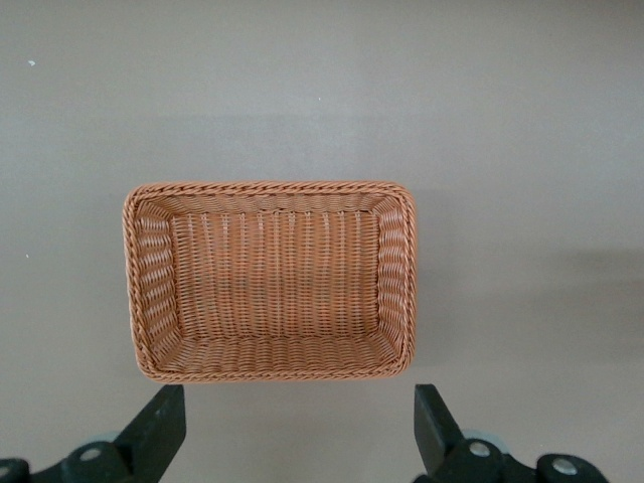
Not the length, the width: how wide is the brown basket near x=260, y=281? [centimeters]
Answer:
Approx. 23 centimeters.
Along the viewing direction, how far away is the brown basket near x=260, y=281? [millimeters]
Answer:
Approx. 516 millimeters.
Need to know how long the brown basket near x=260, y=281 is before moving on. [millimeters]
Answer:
Approx. 322 millimeters.
